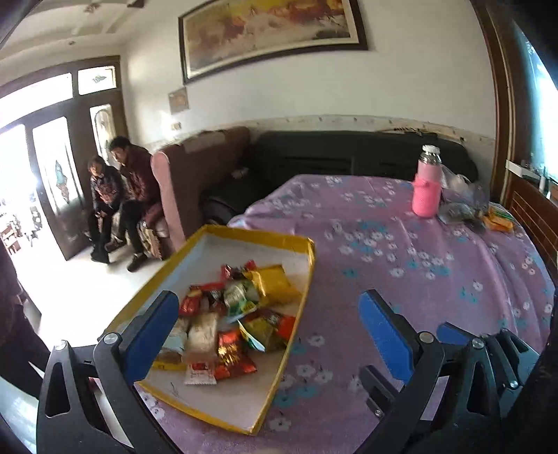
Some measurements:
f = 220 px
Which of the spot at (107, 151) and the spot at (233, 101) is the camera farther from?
the spot at (107, 151)
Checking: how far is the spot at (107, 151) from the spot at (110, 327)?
3.19 m
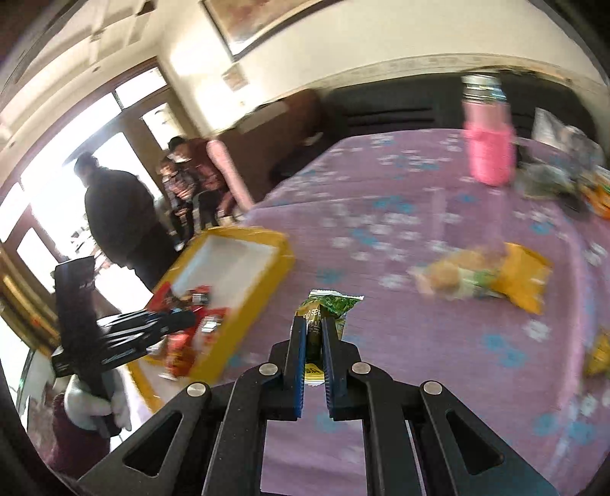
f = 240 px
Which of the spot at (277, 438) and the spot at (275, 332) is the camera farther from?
the spot at (275, 332)
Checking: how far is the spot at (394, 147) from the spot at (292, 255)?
0.40 m
